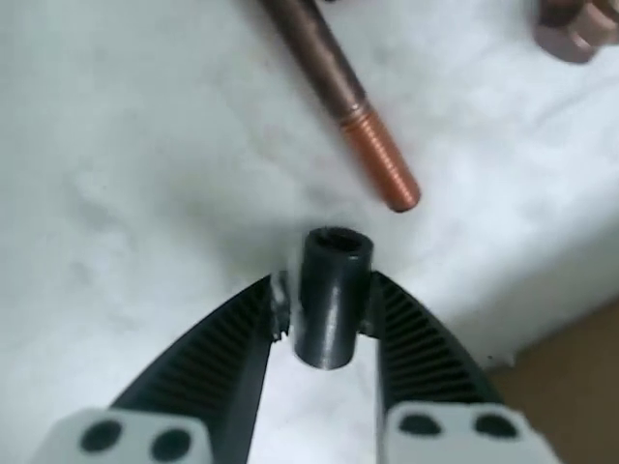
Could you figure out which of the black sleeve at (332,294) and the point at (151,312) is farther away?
point at (151,312)
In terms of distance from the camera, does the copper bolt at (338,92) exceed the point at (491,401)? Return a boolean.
true
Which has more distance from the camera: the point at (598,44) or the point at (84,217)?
point at (84,217)
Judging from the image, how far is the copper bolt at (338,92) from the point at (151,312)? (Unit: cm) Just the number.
9.0
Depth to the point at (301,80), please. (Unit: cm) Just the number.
11.6
